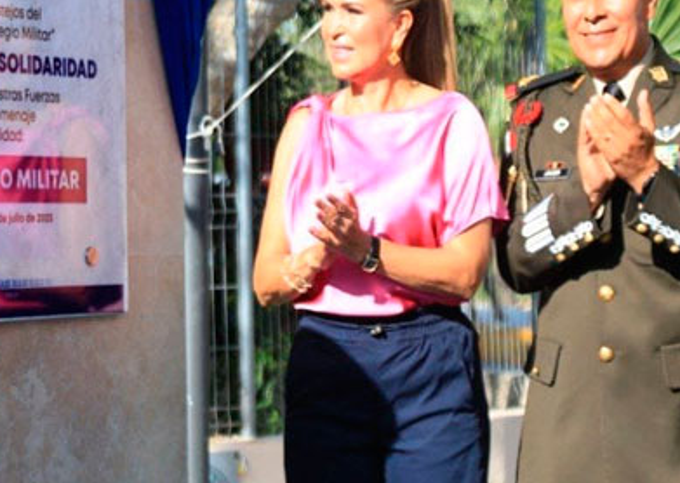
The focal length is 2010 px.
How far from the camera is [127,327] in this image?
605 centimetres

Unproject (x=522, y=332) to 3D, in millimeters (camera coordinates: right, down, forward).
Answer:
(1074, 536, 11898)

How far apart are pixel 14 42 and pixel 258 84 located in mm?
4202

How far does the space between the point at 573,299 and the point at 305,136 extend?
2.49ft

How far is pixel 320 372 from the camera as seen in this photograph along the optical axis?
188 inches

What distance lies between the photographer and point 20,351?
5.67 m

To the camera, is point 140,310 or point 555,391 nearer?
point 555,391

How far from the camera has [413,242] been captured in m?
4.80

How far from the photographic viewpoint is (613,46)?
484 cm

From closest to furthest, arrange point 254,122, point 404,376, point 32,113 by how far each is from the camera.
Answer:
point 404,376 → point 32,113 → point 254,122

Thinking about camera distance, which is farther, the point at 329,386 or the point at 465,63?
the point at 465,63

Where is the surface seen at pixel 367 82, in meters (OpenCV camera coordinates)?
(0.07, -0.39, 4.91)

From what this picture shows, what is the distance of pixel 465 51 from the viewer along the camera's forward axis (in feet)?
37.1

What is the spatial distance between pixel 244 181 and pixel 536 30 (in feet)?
7.45

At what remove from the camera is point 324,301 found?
4800 mm

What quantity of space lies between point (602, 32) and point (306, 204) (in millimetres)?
825

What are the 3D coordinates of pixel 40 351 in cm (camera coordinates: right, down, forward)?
(-85, 32, 573)

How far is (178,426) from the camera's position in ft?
20.5

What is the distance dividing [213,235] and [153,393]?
3960 mm

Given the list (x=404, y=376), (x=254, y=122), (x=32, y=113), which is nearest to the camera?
(x=404, y=376)

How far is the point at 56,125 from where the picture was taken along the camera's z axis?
576 centimetres

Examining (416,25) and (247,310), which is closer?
(416,25)

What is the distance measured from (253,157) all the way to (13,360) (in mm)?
4593
